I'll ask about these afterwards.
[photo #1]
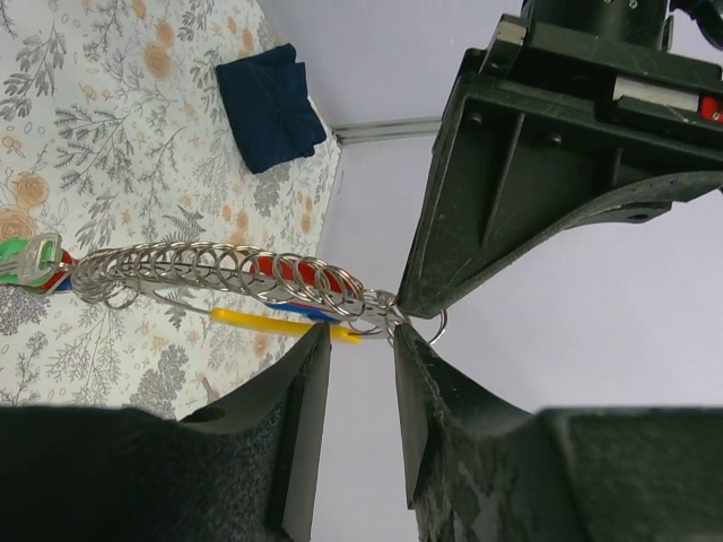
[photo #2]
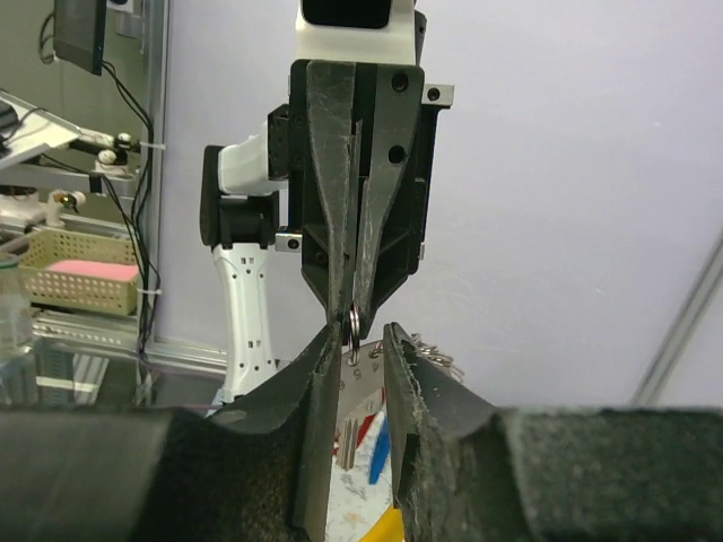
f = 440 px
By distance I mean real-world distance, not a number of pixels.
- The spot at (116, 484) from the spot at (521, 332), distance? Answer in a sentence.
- The distance separating the spot at (116, 484) and the spot at (521, 332) is roughly 91.1 cm.
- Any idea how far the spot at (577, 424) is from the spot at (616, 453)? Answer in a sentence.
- From the spot at (577, 424) to the spot at (616, 453) it is 0.3 cm.
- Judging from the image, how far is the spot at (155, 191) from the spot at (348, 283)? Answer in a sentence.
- From the spot at (155, 191) to the spot at (348, 283) it is 67.8 cm.
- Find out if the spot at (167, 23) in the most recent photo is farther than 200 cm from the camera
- no
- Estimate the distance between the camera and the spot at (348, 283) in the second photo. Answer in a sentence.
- The camera is separated from the spot at (348, 283) in the second photo by 16.9 cm.
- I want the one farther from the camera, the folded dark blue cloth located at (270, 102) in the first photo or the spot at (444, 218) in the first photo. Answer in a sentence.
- Comparing the spot at (444, 218) in the first photo and the folded dark blue cloth located at (270, 102) in the first photo, the more distant object is the folded dark blue cloth located at (270, 102) in the first photo.
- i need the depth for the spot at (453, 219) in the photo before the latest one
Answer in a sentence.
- Seen from the camera, the spot at (453, 219) in the photo before the latest one lies at a depth of 16.3 cm.
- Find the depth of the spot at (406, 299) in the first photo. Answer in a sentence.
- The depth of the spot at (406, 299) in the first photo is 16.2 cm.
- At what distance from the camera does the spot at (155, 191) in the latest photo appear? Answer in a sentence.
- Looking through the camera, the spot at (155, 191) in the latest photo is about 73.5 cm away.
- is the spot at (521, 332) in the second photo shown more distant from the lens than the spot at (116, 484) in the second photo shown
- yes
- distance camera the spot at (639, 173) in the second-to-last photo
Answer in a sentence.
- Measured from the camera, the spot at (639, 173) in the second-to-last photo is 16.1 cm away.
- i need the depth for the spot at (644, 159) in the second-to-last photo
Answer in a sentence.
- The distance from the camera to the spot at (644, 159) in the second-to-last photo comes out to 15.8 cm.
